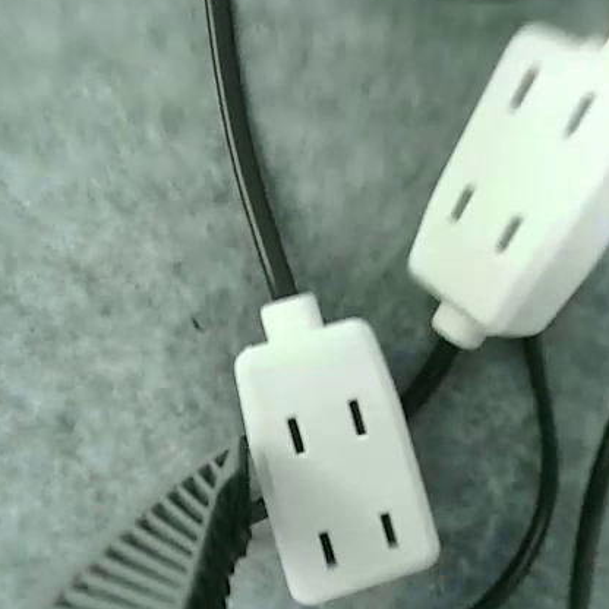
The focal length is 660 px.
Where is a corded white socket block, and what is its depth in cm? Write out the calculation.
Pixel: (337, 469)
Opposite edges: (255, 464), (404, 422)
Apparent span = √((404 − 255)² + (464 − 422)²) = 155 px
True span ≈ 2.7 cm
Depth = focal length × true span / apparent span = 660 × 2.7 / 155 = 11.5 cm
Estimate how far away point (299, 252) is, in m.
0.129
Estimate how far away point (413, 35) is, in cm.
12.6
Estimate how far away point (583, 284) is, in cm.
13.5
